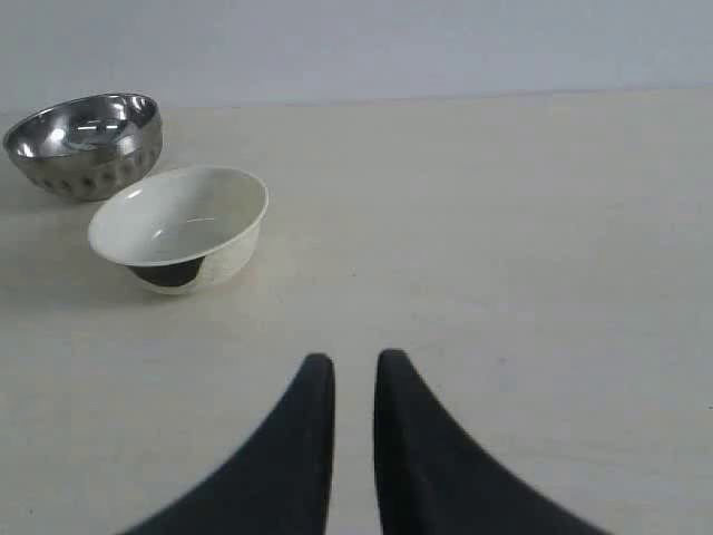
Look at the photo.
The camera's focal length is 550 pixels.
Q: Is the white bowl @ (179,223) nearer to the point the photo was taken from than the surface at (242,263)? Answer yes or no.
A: no
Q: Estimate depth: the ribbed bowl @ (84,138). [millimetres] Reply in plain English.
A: From the lens, the ribbed bowl @ (84,138) is about 550 millimetres away.
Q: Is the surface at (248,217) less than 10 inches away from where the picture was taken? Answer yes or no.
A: no
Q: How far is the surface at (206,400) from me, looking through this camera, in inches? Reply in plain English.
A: In camera coordinates, the surface at (206,400) has a depth of 12.7 inches.
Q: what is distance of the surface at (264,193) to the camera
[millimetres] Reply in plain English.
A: The distance between the lens and the surface at (264,193) is 408 millimetres.
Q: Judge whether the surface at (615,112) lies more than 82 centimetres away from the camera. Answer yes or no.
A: no
